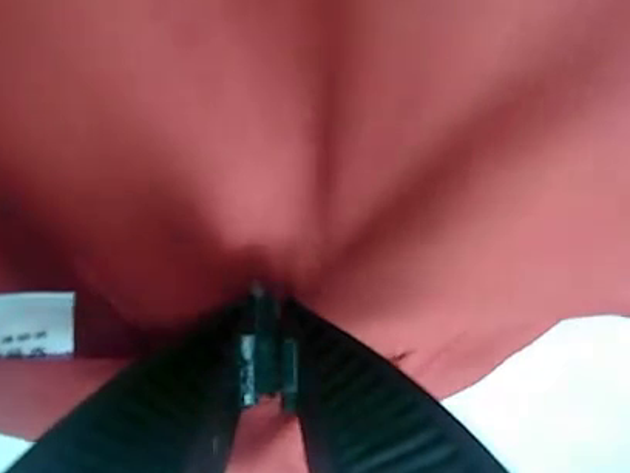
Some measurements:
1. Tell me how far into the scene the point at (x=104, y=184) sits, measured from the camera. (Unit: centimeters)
approx. 13.0 cm
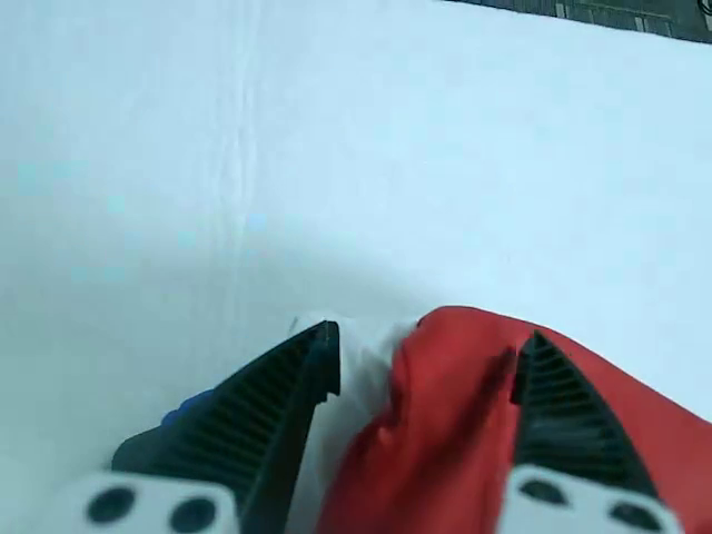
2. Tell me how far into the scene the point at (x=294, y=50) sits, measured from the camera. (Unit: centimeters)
approx. 23.5 cm
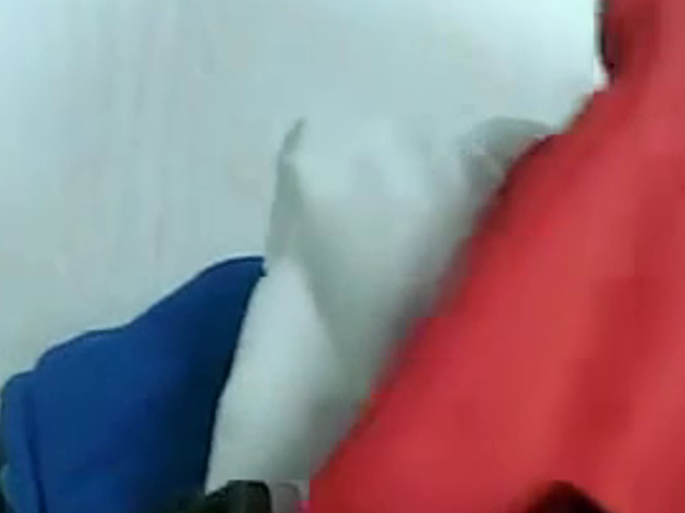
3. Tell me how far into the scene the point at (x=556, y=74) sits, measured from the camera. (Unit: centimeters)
approx. 21.9 cm
